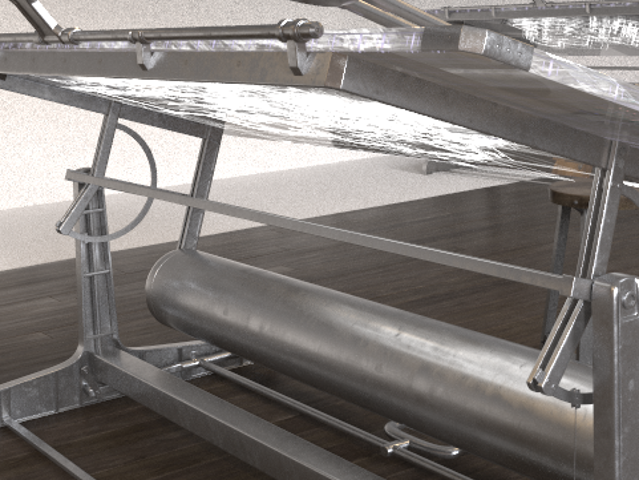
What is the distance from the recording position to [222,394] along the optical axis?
9.86 ft

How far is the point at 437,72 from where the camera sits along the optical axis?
4.11 feet

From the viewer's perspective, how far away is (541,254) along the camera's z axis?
4.34 metres

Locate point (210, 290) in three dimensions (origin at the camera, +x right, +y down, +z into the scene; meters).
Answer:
(-0.24, 0.11, 2.69)

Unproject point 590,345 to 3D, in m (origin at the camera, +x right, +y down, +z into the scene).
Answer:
(0.57, 0.22, 2.48)

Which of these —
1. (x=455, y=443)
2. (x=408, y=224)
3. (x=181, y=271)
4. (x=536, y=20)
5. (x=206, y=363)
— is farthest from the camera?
(x=536, y=20)

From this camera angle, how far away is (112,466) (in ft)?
8.49

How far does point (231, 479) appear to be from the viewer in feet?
8.10

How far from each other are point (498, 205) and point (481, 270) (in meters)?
3.87

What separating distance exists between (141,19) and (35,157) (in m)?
0.95

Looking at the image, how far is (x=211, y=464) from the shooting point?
2553 millimetres

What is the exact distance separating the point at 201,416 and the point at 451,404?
68cm

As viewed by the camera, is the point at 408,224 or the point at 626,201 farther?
the point at 408,224

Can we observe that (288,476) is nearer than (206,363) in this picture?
Yes

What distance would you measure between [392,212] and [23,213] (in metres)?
1.92

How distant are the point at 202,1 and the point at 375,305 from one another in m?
4.65

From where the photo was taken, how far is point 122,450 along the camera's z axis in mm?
2675

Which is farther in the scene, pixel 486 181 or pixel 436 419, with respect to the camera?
pixel 486 181

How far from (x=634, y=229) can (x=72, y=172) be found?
262 cm

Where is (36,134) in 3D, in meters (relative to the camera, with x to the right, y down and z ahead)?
(-1.47, -0.55, 6.24)

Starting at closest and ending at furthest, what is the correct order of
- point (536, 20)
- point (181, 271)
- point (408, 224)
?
point (181, 271) → point (408, 224) → point (536, 20)

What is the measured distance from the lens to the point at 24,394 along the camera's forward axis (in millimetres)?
2911

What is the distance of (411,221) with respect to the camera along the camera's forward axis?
16.9 ft
